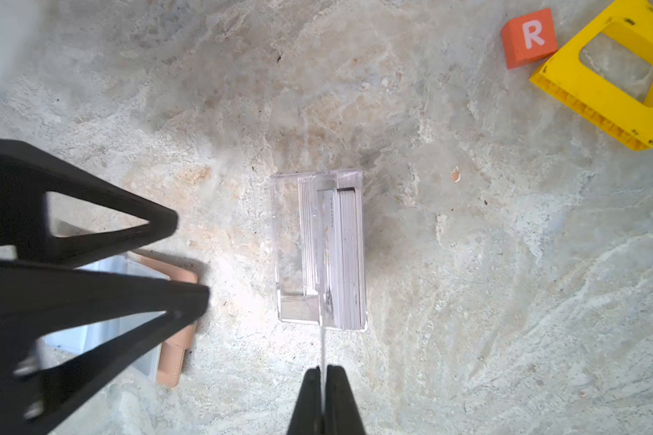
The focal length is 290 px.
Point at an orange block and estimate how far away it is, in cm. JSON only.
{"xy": [530, 42], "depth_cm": 22.7}
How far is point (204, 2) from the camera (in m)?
0.270
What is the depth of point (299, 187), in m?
0.261
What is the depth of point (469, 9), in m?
0.246
